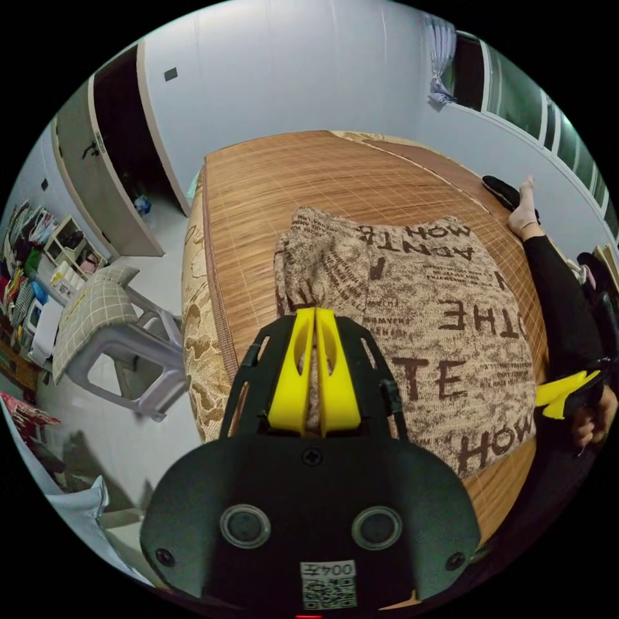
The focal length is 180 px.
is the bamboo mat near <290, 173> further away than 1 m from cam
Nope.

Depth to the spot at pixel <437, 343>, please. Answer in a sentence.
The spot at pixel <437, 343> is at a depth of 0.165 m.

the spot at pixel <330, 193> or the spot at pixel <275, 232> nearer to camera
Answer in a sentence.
Between the spot at pixel <275, 232> and the spot at pixel <330, 193>, the nearer to the camera turns out to be the spot at pixel <275, 232>.

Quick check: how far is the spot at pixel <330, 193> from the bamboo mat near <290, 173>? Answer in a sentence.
The actual distance between the spot at pixel <330, 193> and the bamboo mat near <290, 173> is close to 0.193 m.

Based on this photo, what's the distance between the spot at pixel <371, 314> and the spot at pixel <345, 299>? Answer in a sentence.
The Euclidean distance from the spot at pixel <371, 314> to the spot at pixel <345, 299> measures 0.033 m.

